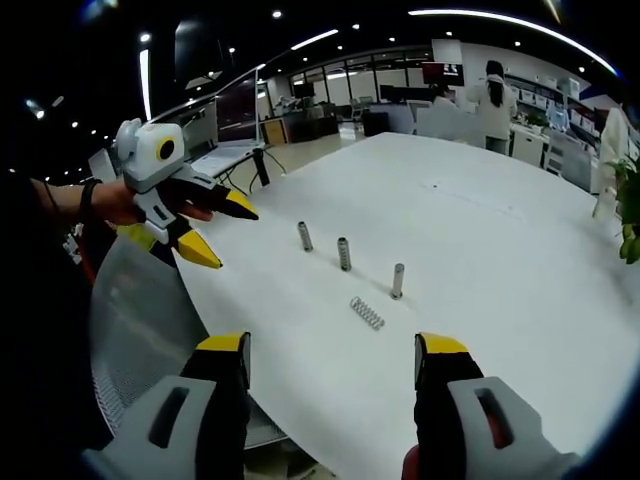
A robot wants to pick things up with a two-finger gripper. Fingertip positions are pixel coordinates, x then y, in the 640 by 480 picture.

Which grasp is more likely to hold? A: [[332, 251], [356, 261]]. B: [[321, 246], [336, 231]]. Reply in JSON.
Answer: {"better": "A", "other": "misses"}

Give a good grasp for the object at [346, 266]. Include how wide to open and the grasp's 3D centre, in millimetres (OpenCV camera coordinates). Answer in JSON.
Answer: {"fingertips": [[332, 257], [356, 253]], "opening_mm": 36, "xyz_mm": [25, 17, 316]}

